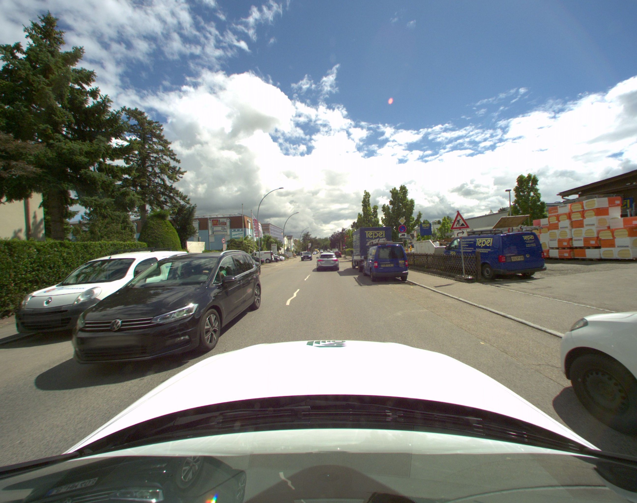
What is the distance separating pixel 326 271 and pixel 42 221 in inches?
737

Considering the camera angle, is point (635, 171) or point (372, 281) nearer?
point (372, 281)

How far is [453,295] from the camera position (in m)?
7.54

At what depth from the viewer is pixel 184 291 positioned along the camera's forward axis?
3.89 m

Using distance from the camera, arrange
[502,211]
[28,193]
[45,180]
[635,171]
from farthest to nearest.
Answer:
1. [502,211]
2. [635,171]
3. [28,193]
4. [45,180]

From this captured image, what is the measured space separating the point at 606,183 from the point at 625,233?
9.39 meters

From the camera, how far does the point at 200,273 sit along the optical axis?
6181 mm

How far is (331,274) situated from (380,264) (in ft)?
17.1

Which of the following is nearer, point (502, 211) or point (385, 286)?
point (385, 286)

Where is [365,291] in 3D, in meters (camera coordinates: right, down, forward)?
(1.56, 1.53, 8.85)

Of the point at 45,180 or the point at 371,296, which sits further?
the point at 45,180

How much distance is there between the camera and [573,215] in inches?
522

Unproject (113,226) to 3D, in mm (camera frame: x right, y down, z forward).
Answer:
(-27661, -3140, 31528)

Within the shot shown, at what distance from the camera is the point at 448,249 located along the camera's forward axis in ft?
44.4

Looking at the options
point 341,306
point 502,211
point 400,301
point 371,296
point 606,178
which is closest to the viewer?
point 341,306

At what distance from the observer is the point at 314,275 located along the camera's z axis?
15453 mm

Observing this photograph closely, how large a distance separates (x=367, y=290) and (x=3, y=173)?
1237cm

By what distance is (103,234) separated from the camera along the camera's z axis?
31321mm

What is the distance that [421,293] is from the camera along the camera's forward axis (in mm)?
8266

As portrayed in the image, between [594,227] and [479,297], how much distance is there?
11.1 m

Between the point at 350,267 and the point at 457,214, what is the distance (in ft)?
44.1

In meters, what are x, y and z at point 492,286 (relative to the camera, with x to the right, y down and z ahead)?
(5.99, 1.28, 8.42)

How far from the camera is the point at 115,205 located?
11.5 meters
